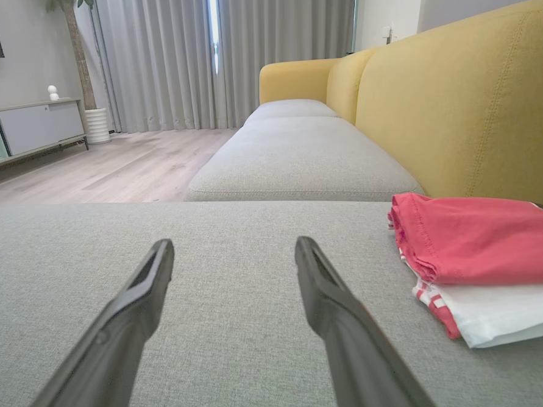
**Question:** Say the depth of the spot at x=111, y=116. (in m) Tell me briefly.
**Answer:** It's about 3.78m away.

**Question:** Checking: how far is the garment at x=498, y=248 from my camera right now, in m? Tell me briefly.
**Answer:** 0.27m.

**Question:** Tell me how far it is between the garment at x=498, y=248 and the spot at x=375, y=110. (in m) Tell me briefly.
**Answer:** Approximately 1.07m.

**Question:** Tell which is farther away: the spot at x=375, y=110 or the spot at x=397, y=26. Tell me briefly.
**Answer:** The spot at x=397, y=26 is deeper.

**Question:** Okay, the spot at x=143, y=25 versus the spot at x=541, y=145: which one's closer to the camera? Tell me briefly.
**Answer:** The spot at x=541, y=145 is in front.

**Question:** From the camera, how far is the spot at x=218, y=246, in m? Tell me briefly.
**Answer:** Approximately 0.34m.

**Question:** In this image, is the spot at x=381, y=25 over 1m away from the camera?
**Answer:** Yes.

